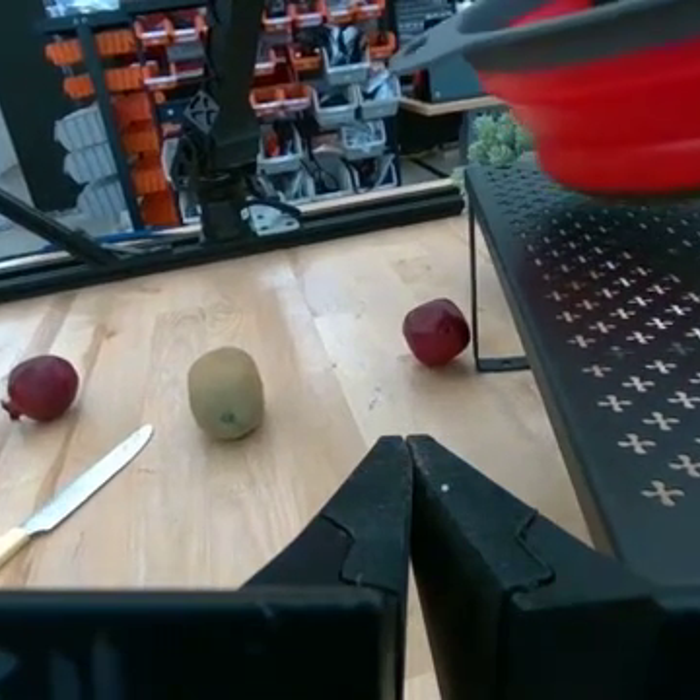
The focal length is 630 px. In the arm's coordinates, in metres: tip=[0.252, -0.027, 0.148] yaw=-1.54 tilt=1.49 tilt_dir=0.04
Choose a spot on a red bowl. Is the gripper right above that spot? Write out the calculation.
Red bowl: pixel (695, 105)
Going straight down, the gripper lands: below the picture
Error right in the picture: about 0.109 m
Error up in the picture: about 0.121 m
Picture right, in the arm's axes = (cos(yaw), sin(yaw)) = (cos(-1.54), sin(-1.54)) = (0.031, -1.000)
Picture up, in the arm's axes = (-sin(yaw), cos(yaw)) = (1.000, 0.031)
Move = error right * picture right + error up * picture up = 0.109 * (0.031, -1.000) + 0.121 * (1.000, 0.031) = (0.124, -0.105) m
New position = tip + move = (0.252, -0.027) + (0.124, -0.105) = (0.376, -0.132) m
Length of the move = sqrt(0.124^2 + (-0.105)^2) = 0.162 m
Lined up (within 0.02 m)? 0.162 >= 0.02, so no
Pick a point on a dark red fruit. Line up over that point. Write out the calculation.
Dark red fruit: pixel (436, 327)
Going straight down, the gripper lands: below the picture
Error right in the picture: about 0.039 m
Error up in the picture: about 0.302 m
Picture right, in the arm's axes = (cos(yaw), sin(yaw)) = (cos(-1.54), sin(-1.54)) = (0.031, -1.000)
Picture up, in the arm's axes = (-sin(yaw), cos(yaw)) = (1.000, 0.031)
Move = error right * picture right + error up * picture up = 0.039 * (0.031, -1.000) + 0.302 * (1.000, 0.031) = (0.303, -0.030) m
New position = tip + move = (0.252, -0.027) + (0.303, -0.030) = (0.555, -0.057) m
Length of the move = sqrt(0.303^2 + (-0.030)^2) = 0.304 m
Lined up already (within 0.02 m)? 0.304 >= 0.02, so no
